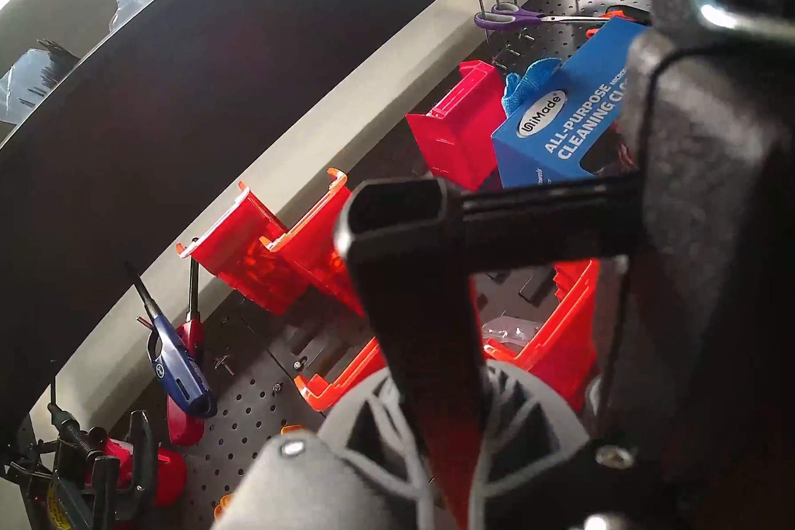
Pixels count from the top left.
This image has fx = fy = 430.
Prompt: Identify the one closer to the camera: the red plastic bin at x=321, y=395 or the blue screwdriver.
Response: red plastic bin

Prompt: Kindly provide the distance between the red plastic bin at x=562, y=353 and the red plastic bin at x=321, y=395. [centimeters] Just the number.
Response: 17.5

